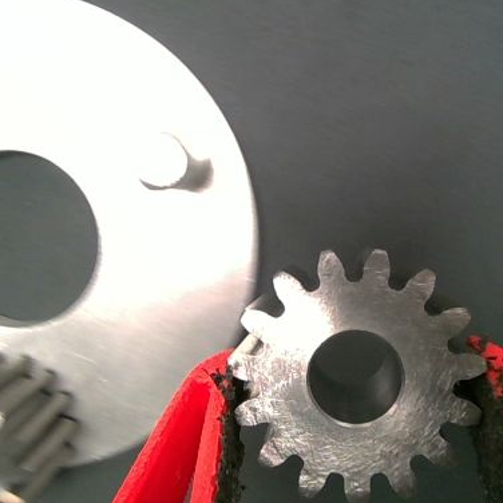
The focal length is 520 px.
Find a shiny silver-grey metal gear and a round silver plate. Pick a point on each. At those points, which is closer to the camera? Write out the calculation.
Shiny silver-grey metal gear: pixel (280, 347), depth ≈ 8.1 cm
Round silver plate: pixel (15, 70), depth ≈ 14.2 cm
Comparison: 8.1 < 14.2
Closer: shiny silver-grey metal gear
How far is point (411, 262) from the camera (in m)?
0.15
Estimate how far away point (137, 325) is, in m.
0.15
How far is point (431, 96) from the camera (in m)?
0.15
